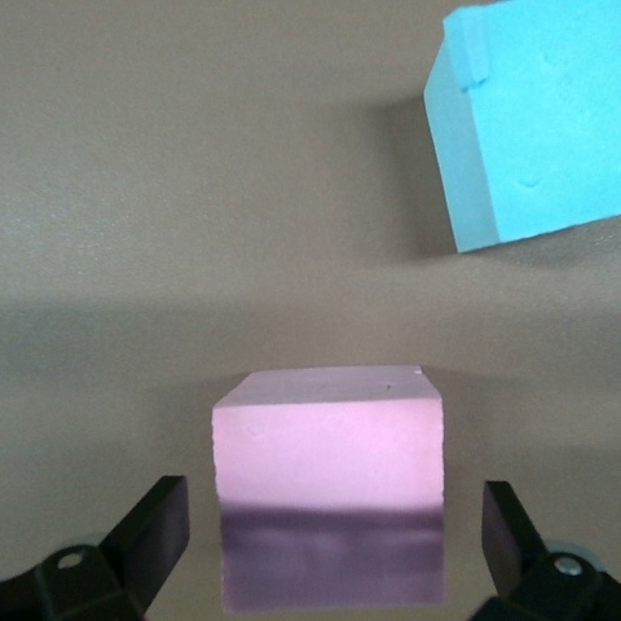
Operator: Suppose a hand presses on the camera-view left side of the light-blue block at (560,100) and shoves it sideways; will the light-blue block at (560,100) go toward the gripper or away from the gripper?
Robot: Away from the gripper.
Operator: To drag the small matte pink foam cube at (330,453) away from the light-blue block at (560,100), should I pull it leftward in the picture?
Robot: Yes.
